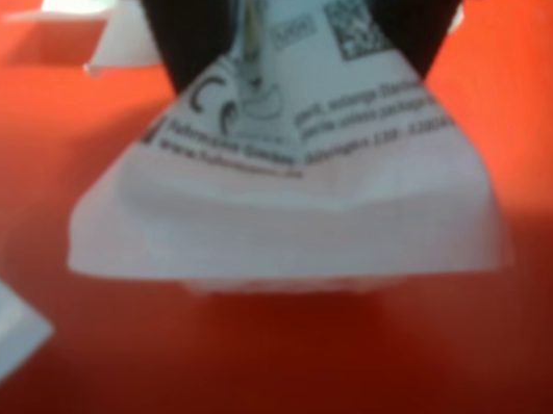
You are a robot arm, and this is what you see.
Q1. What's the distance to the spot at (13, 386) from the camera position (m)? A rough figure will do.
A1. roughly 0.10 m

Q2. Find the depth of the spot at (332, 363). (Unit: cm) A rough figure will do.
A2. roughly 10 cm

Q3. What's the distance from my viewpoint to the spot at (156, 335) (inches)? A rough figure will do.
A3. roughly 4 in

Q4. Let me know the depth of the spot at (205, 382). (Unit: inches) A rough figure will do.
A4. roughly 4 in

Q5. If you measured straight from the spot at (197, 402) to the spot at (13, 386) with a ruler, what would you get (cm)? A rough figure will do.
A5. roughly 3 cm

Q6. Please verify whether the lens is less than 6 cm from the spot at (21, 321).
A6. no

